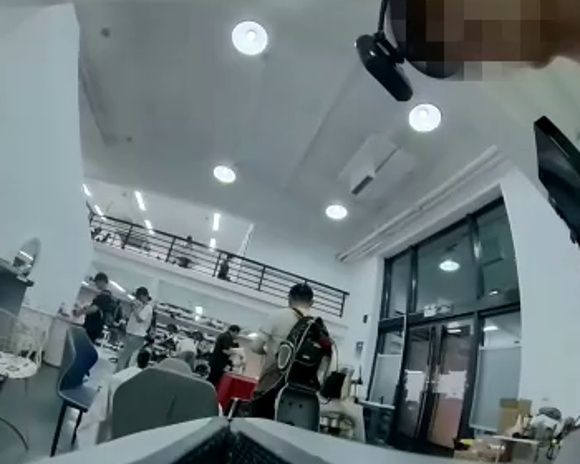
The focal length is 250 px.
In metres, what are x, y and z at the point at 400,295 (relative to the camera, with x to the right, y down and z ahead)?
(2.636, 1.390, 5.812)

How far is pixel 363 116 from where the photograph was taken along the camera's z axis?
201.01 inches

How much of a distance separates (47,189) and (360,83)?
517.1 cm

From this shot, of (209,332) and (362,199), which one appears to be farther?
(362,199)

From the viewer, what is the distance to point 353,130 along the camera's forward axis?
17.688 feet

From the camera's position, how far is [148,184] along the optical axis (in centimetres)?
674.8

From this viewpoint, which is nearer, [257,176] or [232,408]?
[232,408]

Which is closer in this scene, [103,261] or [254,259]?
[103,261]

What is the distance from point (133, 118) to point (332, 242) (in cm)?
645.0

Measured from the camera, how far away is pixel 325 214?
7.649m

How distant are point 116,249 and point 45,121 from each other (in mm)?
4125

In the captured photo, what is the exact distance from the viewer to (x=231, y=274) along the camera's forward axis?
6.720 m

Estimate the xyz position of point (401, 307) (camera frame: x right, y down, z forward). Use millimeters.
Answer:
(2620, 1607, 5599)

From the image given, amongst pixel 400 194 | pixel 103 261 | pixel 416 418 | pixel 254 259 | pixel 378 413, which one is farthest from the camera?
pixel 254 259

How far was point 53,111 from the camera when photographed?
6.343 feet

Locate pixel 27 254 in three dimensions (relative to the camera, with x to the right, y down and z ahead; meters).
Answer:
(-2.939, 0.070, 1.890)

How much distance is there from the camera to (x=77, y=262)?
312.7 cm

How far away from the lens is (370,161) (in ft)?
16.686

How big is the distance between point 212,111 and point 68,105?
11.224 ft

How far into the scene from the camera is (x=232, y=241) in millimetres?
8416

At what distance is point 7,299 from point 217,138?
5553mm

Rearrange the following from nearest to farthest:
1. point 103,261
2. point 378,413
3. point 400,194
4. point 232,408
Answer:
point 232,408, point 378,413, point 103,261, point 400,194

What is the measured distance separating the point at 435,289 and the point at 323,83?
4461 mm
